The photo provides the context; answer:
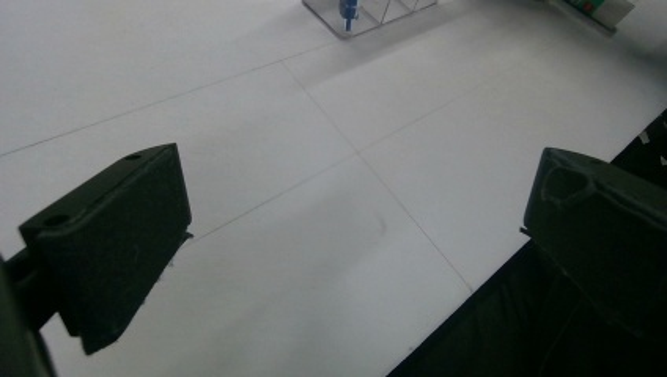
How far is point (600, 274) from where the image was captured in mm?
69

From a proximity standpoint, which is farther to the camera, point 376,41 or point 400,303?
point 376,41

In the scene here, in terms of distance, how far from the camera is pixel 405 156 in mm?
229

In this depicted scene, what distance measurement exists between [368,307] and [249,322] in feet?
0.20

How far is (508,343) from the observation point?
245 mm

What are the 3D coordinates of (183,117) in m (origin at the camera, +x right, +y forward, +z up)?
(-0.092, 0.208, 0.044)

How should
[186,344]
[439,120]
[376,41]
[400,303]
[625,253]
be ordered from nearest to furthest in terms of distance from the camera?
[625,253]
[186,344]
[400,303]
[439,120]
[376,41]

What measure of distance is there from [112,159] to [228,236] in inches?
3.08

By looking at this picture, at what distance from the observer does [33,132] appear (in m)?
0.18

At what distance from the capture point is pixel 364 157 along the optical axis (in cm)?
22.1

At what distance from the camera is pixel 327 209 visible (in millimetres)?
198

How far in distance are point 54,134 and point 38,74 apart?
4.7cm

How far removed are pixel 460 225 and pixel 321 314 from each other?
0.10 m

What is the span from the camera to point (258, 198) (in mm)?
192

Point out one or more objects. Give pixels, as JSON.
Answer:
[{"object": "holder", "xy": [370, 13]}, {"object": "blue pen", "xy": [348, 8]}]

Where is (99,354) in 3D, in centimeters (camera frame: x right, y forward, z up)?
(-9.9, 14.3, -7.0)

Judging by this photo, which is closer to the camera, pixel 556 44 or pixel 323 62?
pixel 323 62

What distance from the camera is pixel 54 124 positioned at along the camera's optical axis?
0.620 feet
